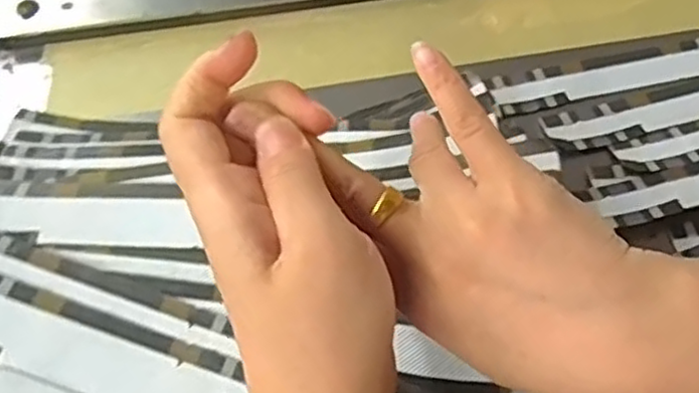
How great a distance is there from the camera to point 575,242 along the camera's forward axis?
0.22 m

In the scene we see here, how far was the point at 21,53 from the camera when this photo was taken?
441 millimetres

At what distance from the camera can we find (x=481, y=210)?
232 mm

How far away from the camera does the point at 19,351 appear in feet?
1.11

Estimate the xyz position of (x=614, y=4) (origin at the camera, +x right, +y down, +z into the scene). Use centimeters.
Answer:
(17.1, -12.4, 43.8)

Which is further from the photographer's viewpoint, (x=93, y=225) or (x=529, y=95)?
(x=529, y=95)

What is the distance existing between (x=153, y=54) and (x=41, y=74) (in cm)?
6.6

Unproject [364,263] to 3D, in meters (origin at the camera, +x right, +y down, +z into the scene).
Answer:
(0.005, 0.020, 0.212)

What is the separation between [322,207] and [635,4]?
12.71 inches

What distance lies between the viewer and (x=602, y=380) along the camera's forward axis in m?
0.22

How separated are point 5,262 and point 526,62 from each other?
0.30 metres

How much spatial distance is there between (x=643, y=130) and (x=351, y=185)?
231 mm

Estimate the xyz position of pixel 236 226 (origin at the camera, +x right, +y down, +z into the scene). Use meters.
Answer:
(-0.033, 0.009, 0.218)

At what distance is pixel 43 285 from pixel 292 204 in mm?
182

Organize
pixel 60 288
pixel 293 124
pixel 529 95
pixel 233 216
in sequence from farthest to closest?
pixel 529 95 → pixel 60 288 → pixel 293 124 → pixel 233 216

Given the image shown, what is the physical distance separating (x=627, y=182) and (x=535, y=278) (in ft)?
0.59

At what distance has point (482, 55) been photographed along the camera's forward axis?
424 millimetres

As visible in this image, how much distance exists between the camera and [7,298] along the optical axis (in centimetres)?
34.6

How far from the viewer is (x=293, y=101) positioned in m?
0.25

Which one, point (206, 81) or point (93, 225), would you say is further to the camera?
point (93, 225)

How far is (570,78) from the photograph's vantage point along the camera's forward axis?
414 millimetres

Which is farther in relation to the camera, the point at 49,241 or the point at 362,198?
the point at 49,241

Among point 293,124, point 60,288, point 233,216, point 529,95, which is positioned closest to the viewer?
point 233,216
